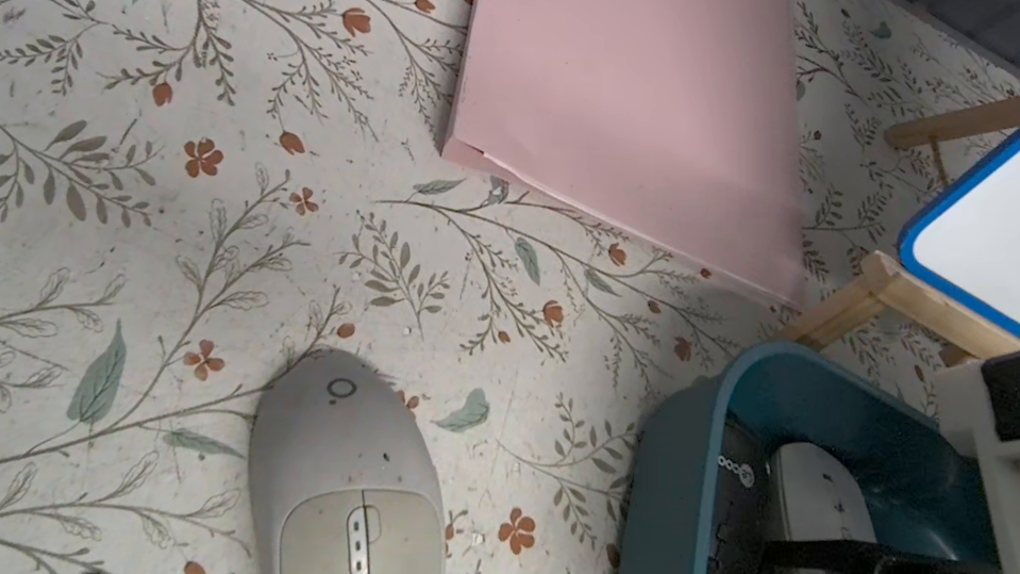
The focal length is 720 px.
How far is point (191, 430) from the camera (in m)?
0.27
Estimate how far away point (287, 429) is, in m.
0.26
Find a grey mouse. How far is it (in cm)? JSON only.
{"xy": [345, 491], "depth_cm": 24.2}
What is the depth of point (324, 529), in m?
0.24
